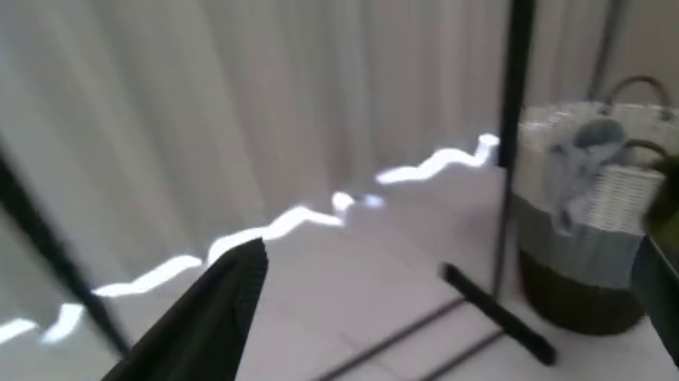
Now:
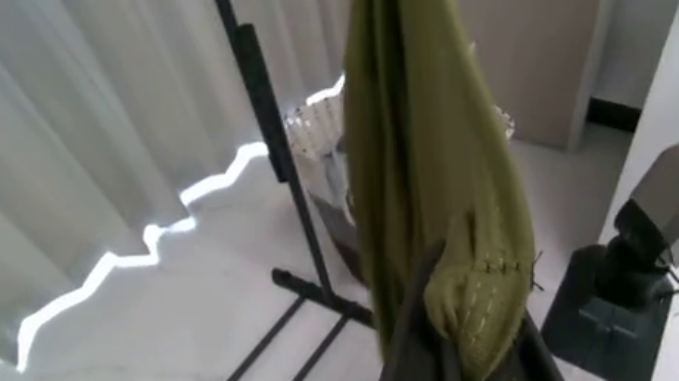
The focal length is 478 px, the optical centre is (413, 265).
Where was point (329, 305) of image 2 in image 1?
[490, 314]
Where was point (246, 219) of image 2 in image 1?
[429, 214]
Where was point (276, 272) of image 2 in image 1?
[444, 266]
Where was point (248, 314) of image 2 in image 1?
[406, 296]
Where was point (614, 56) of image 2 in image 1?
out of view
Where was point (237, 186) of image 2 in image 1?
[429, 182]
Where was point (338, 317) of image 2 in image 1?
[495, 328]
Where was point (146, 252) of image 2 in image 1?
[331, 213]
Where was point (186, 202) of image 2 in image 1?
[379, 183]
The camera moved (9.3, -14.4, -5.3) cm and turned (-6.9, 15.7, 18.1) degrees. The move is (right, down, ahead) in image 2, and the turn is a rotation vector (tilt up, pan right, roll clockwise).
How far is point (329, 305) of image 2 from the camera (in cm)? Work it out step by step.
Same point in image 1: (490, 314)
Lens distortion: small
With the camera's turn undone = (490, 314) rotated by (6.9, -15.7, -18.1) degrees = (362, 251)
Parallax in y = 251 − 305 = -54 px
Pixels from centre = 251 − 265 = -14 px
Depth = (focal length × move down − pixels from centre × move ahead) / parallax = (478 × (-14.4) − (-14) × (-5.3)) / (-54) = (-6883.2 − 74.2) / (-54) = -6957.4 / (-54) = 128.8 cm
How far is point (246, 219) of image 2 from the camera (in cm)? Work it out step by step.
Same point in image 1: (429, 214)
Lens distortion: small
With the camera's turn undone = (429, 214) rotated by (6.9, -15.7, -18.1) degrees = (269, 171)
Parallax in y = 171 − 219 = -48 px
Pixels from centre = 171 − 265 = -94 px
Depth = (focal length × move down − pixels from centre × move ahead) / parallax = (478 × (-14.4) − (-94) × (-5.3)) / (-48) = (-6883.2 − 498.2) / (-48) = -7381.4 / (-48) = 153.8 cm
